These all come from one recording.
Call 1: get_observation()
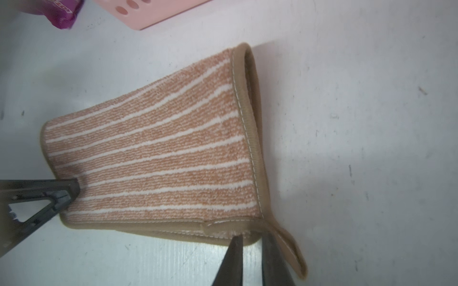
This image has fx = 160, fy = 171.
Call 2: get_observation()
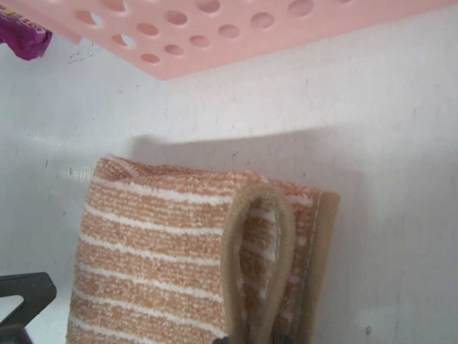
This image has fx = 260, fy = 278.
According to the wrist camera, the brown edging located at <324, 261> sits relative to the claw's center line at 2.6 centimetres up.
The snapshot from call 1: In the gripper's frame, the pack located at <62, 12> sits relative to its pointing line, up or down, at 14.2 centimetres up.
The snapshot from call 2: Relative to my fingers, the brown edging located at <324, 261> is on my right.
